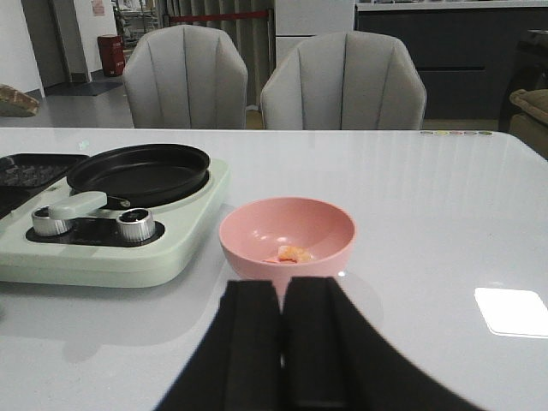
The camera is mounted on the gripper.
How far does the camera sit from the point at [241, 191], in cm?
62.6 cm

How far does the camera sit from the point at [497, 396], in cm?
29.8 cm

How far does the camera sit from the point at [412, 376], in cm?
7.1 cm

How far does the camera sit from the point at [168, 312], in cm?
38.7 cm

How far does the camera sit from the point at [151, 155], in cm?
57.5 cm

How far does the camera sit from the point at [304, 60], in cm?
129.9 cm

